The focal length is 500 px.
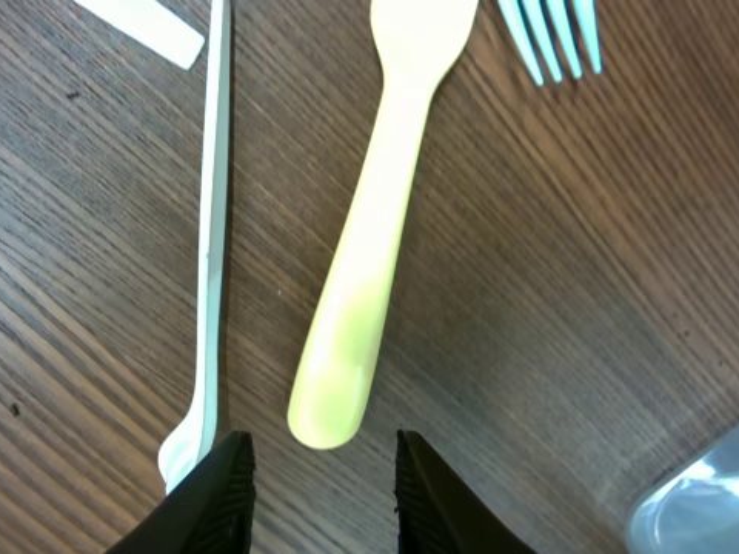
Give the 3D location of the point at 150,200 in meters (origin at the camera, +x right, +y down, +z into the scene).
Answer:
(-0.058, -0.020, 0.127)

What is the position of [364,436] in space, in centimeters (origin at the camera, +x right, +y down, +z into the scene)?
(-0.2, 4.9, 15.4)

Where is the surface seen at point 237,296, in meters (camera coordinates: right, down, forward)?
(-0.037, 0.005, 0.137)

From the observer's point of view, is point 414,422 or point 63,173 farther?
point 414,422

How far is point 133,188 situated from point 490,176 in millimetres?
96

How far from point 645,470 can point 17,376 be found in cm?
20.0

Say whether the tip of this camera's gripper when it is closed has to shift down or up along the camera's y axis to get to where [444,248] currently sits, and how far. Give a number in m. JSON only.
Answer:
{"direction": "up", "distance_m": 0.042}

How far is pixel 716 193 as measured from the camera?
0.503 feet

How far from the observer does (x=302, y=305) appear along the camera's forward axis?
5.54 inches

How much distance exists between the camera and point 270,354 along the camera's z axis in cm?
14.3

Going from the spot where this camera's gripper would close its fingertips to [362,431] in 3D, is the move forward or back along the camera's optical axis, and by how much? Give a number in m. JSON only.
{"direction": "forward", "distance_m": 0.059}

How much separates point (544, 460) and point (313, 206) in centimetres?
11.2

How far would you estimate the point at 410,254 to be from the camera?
0.467ft

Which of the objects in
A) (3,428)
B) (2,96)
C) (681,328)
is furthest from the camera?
(681,328)

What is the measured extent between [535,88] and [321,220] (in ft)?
0.220

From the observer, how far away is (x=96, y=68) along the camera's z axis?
0.385 feet

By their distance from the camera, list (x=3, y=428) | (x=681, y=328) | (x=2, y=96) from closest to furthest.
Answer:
(x=2, y=96)
(x=3, y=428)
(x=681, y=328)

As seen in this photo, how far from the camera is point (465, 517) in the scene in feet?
0.208

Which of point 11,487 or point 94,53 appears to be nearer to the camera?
point 94,53

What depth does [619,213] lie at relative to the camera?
0.492 ft

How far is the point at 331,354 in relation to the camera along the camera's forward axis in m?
0.142

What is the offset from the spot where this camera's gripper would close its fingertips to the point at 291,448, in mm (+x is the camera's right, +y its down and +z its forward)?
(-15, 19, 56)

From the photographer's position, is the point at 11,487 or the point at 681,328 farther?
the point at 681,328

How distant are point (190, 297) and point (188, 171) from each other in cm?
3.4

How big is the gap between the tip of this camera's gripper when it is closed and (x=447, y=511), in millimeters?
36

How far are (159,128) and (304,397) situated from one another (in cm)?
8.3

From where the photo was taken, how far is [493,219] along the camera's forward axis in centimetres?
14.4
